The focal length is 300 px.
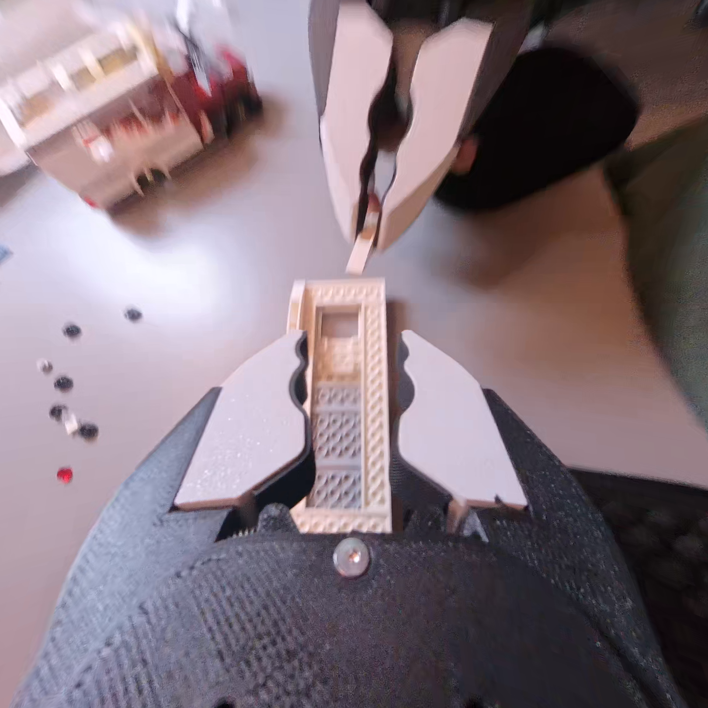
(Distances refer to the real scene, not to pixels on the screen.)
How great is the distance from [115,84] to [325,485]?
1.058 ft

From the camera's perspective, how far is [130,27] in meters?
0.22

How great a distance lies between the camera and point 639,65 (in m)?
1.24

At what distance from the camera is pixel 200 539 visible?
0.06 metres

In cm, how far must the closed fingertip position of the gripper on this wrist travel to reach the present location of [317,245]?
12.8

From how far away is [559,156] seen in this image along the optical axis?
0.733 feet

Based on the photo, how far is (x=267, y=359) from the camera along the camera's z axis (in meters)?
0.10

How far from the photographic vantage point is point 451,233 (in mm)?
232

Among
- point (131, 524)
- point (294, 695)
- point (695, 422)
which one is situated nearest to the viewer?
point (294, 695)

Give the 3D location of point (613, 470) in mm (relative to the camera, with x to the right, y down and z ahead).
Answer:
(151, 68, 172)

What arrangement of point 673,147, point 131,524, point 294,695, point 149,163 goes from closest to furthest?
point 294,695, point 131,524, point 673,147, point 149,163

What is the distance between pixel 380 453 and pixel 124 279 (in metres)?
0.25

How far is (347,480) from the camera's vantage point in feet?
0.58

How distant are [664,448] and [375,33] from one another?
0.26 m

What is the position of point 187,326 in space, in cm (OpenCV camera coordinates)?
(-12.8, -2.1, 22.8)

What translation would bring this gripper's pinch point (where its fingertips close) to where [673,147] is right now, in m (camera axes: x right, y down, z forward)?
(0.227, -0.138, 0.067)

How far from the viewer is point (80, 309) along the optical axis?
0.792 feet

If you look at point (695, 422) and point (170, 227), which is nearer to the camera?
point (695, 422)

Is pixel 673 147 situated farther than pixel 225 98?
No

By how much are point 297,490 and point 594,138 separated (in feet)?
1.04

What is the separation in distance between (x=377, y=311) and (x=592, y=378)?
14.3cm

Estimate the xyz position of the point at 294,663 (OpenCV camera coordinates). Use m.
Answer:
(-0.008, 0.041, 0.039)

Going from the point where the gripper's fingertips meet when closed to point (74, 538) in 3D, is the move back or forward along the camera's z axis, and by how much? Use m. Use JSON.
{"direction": "forward", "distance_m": 0.043}

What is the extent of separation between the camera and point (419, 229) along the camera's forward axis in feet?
0.77

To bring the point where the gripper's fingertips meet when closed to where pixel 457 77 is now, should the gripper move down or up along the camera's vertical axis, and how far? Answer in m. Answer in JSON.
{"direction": "up", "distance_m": 0.109}

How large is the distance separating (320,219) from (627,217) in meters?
0.23

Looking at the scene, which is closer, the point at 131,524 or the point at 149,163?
the point at 131,524
